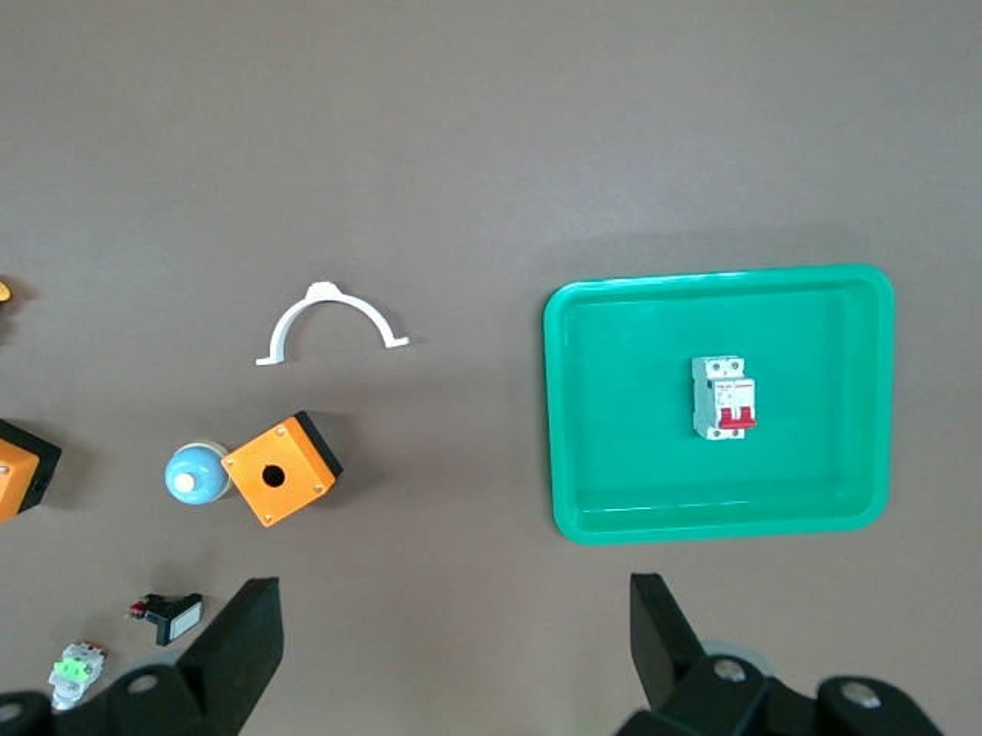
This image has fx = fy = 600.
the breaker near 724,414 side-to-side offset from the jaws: 222 millimeters to the right
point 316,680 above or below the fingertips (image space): below
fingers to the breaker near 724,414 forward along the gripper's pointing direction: 369 millimeters
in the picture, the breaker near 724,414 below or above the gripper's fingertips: above
